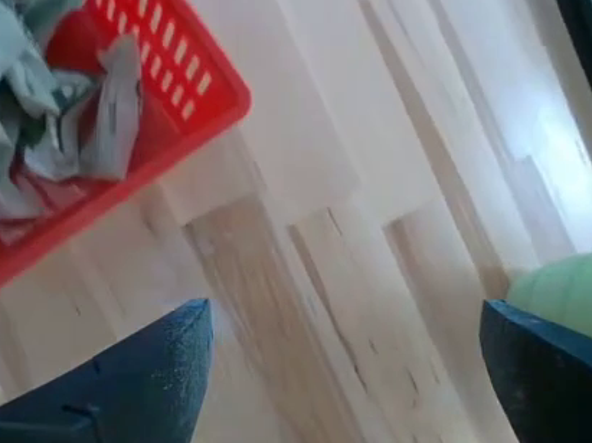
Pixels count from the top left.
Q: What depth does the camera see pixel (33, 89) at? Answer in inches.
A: 7
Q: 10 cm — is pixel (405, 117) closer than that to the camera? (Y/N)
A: N
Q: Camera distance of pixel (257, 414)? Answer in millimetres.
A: 211
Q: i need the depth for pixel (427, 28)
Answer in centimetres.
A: 26
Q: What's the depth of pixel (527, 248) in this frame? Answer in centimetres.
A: 27
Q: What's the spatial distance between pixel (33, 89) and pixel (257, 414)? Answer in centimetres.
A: 16
